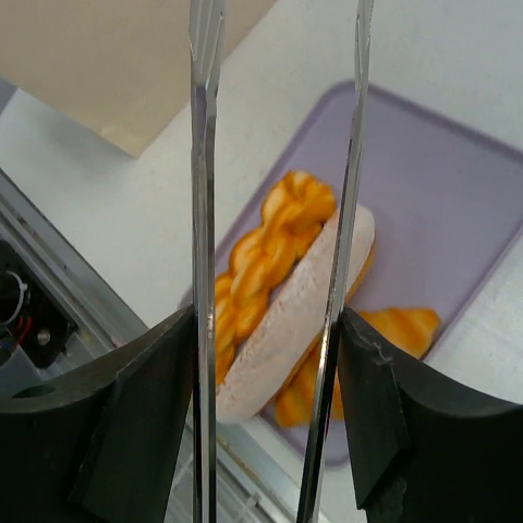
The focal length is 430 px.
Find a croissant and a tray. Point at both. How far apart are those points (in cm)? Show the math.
Croissant: at (296, 207), depth ≈ 38.7 cm
Tray: at (451, 195), depth ≈ 36.0 cm
Gap across the image ≈ 13.0 cm
Depth gap = 38.7 − 36.0 = 2.7 cm
Total distance = √(gap across the image² + depth gap²) = √(13.0² + 2.7²) = 13.3 cm
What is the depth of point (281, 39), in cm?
46.4
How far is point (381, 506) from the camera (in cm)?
8.4
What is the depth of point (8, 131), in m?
0.629
